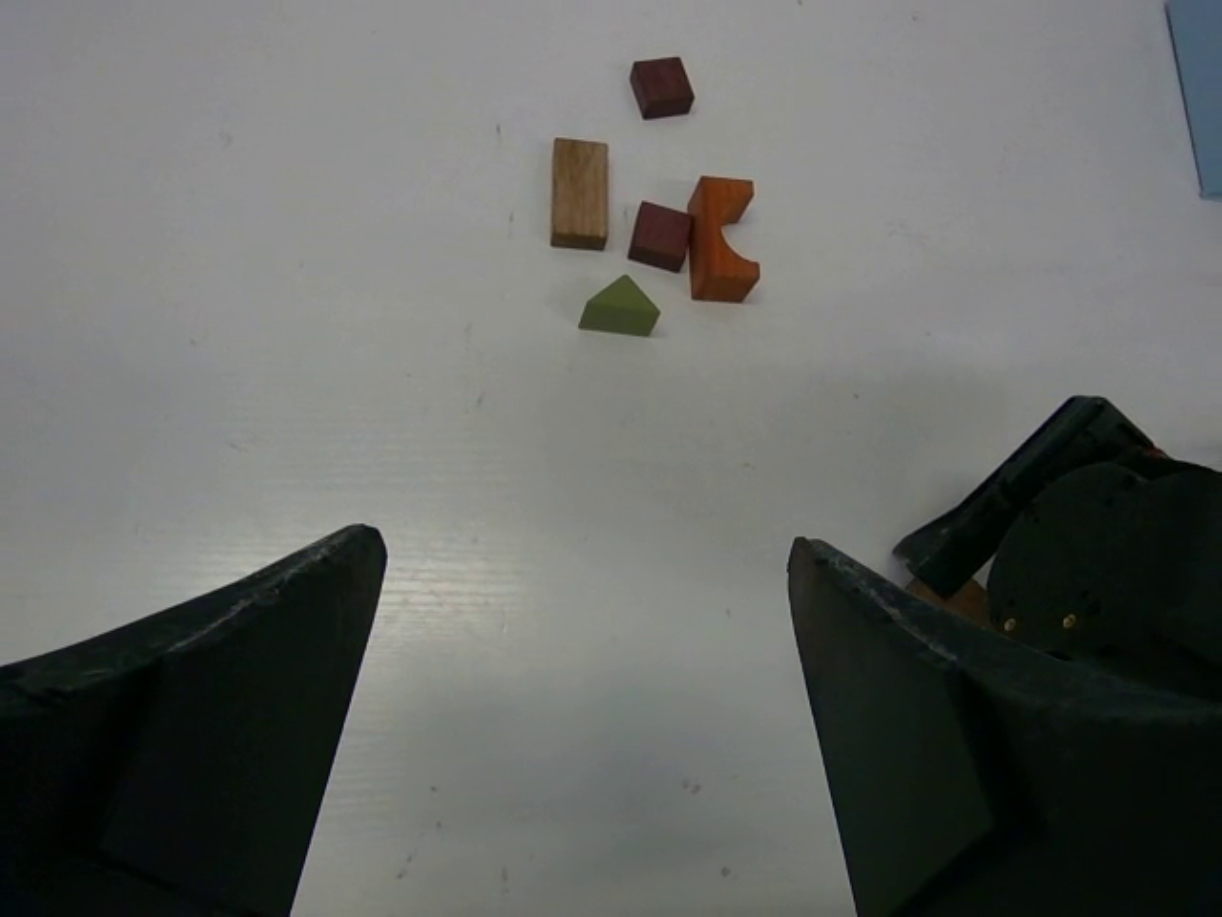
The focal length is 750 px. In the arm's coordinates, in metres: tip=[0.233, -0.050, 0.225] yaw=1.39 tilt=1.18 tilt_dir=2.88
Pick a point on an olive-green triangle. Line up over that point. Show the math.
Olive-green triangle: pixel (619, 308)
Going straight down, the gripper lands at: (514, 627)
Offset right in the image ≈ 0.043 m
Offset up in the image ≈ 0.154 m
Image right, in the arm's axes = (cos(yaw), sin(yaw)) = (cos(1.39), sin(1.39)) = (0.180, 0.984)
Image up, in the arm's axes = (-sin(yaw), cos(yaw)) = (-0.984, 0.180)
Move = offset right × image right + offset up × image up = 0.043 × (0.180, 0.984) + 0.154 × (-0.984, 0.180) = (-0.144, 0.070) m
New position = tip + move = (0.233, -0.050) + (-0.144, 0.070) = (0.089, 0.020) m
Length of the move = √((-0.144)² + 0.070²) = 0.160 m
Lined up to begin with (within 0.02 m)? 0.160 ≥ 0.02, so no
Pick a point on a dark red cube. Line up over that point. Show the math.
Dark red cube: pixel (661, 86)
Going straight down, the gripper lands at: (514, 627)
Offset right in the image ≈ 0.069 m
Offset up in the image ≈ 0.301 m
Image right, in the arm's axes = (cos(yaw), sin(yaw)) = (cos(1.39), sin(1.39)) = (0.180, 0.984)
Image up, in the arm's axes = (-sin(yaw), cos(yaw)) = (-0.984, 0.180)
Move = offset right × image right + offset up × image up = 0.069 × (0.180, 0.984) + 0.301 × (-0.984, 0.180) = (-0.284, 0.122) m
New position = tip + move = (0.233, -0.050) + (-0.284, 0.122) = (-0.051, 0.072) m
Length of the move = √((-0.284)² + 0.122²) = 0.309 m
Lined up to begin with (within 0.02 m)? 0.309 ≥ 0.02, so no
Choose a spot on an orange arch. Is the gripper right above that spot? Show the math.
Orange arch: pixel (716, 243)
Going straight down, the gripper lands at: (514, 627)
Offset right in the image ≈ 0.094 m
Offset up in the image ≈ 0.196 m
Image right, in the arm's axes = (cos(yaw), sin(yaw)) = (cos(1.39), sin(1.39)) = (0.180, 0.984)
Image up, in the arm's axes = (-sin(yaw), cos(yaw)) = (-0.984, 0.180)
Move = offset right × image right + offset up × image up = 0.094 × (0.180, 0.984) + 0.196 × (-0.984, 0.180) = (-0.176, 0.128) m
New position = tip + move = (0.233, -0.050) + (-0.176, 0.128) = (0.057, 0.078) m
Length of the move = √((-0.176)² + 0.128²) = 0.218 m
Lined up (within 0.02 m)? 0.218 ≥ 0.02, so no
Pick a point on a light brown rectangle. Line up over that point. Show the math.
Light brown rectangle: pixel (579, 193)
Going straight down, the gripper lands at: (514, 627)
Offset right in the image ≈ 0.024 m
Offset up in the image ≈ 0.226 m
Image right, in the arm's axes = (cos(yaw), sin(yaw)) = (cos(1.39), sin(1.39)) = (0.180, 0.984)
Image up, in the arm's axes = (-sin(yaw), cos(yaw)) = (-0.984, 0.180)
Move = offset right × image right + offset up × image up = 0.024 × (0.180, 0.984) + 0.226 × (-0.984, 0.180) = (-0.218, 0.064) m
New position = tip + move = (0.233, -0.050) + (-0.218, 0.064) = (0.015, 0.014) m
Length of the move = √((-0.218)² + 0.064²) = 0.227 m
Lined up to begin with (within 0.02 m)? 0.227 ≥ 0.02, so no
